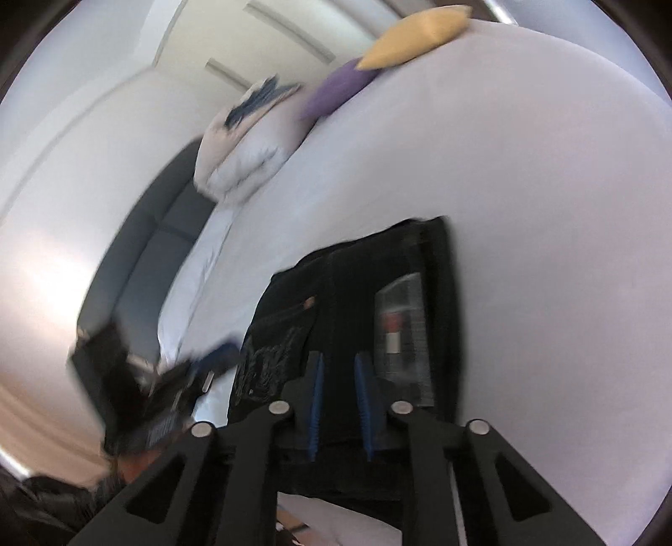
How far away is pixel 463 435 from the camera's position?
6.4 cm

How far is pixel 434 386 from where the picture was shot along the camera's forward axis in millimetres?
137

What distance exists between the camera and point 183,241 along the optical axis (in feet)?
5.33

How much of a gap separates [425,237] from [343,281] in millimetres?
83

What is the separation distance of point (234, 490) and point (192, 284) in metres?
1.43

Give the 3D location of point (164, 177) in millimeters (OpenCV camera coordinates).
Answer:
(-1372, -903, 1593)

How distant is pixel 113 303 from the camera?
48.35 inches

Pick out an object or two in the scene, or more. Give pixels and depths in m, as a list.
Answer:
- grey label (401, 332): 0.171 m
- back pocket (269, 361): 0.249 m
- pants (353, 303): 0.216 m

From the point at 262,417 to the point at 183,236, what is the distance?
1949 millimetres

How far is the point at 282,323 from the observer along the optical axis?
26.7 cm

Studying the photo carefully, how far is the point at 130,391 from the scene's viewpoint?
0.16 meters

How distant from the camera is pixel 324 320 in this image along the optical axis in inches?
8.97

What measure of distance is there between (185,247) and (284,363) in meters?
1.78

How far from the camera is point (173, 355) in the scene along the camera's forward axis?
3.637ft

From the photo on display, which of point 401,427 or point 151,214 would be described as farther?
point 151,214

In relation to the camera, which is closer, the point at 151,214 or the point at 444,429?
the point at 444,429

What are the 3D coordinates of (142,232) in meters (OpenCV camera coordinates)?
(-1.381, -0.412, 1.437)
